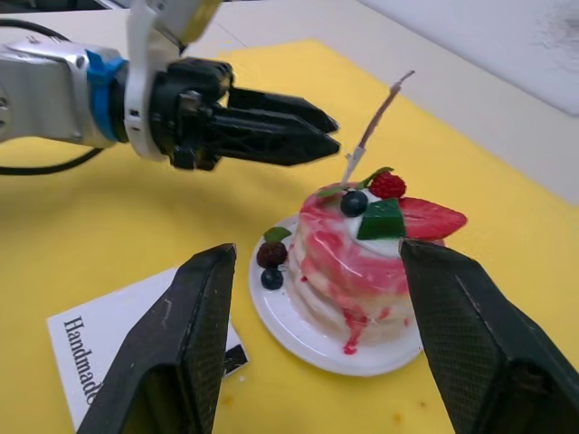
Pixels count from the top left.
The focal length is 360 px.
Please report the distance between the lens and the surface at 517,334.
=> 62 mm
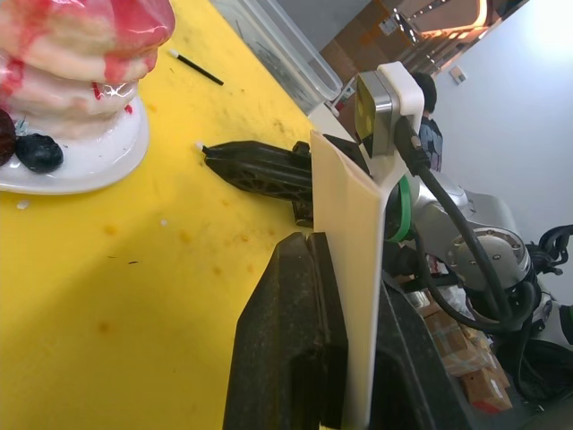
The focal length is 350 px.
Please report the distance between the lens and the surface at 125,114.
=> 171 mm
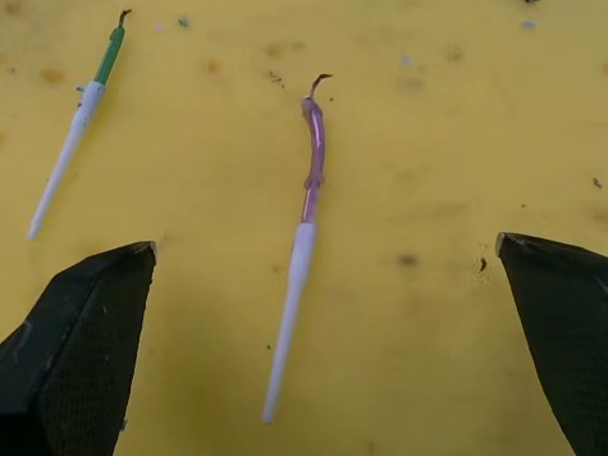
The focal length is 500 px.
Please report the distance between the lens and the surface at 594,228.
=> 135 mm
